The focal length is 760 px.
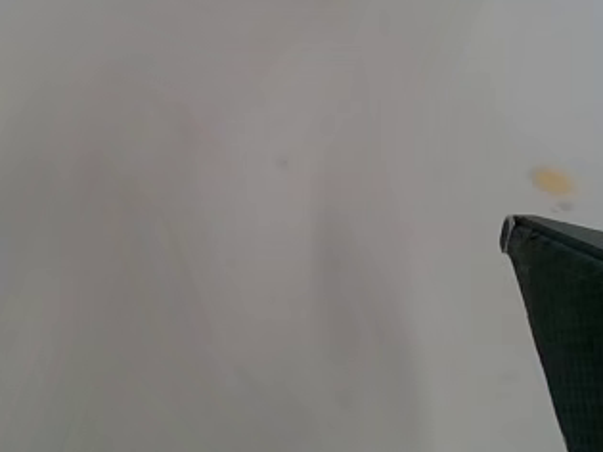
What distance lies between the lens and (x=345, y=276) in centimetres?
18.2

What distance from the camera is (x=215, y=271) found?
0.17 meters

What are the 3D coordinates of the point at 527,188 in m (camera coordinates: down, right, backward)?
(-0.011, 0.062, -0.218)

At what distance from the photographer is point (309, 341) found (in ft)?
0.55

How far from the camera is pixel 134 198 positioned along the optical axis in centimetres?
18.5

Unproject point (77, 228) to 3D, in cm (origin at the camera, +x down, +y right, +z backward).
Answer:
(0.1, -5.3, -17.3)

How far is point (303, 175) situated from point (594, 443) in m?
0.13

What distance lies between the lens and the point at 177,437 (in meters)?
0.14

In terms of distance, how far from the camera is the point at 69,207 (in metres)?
0.18

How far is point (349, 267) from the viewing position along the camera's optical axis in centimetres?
18.5

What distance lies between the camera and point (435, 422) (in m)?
0.16

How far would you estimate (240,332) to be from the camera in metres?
0.17

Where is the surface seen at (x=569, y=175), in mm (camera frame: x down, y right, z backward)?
(-15, 77, -226)
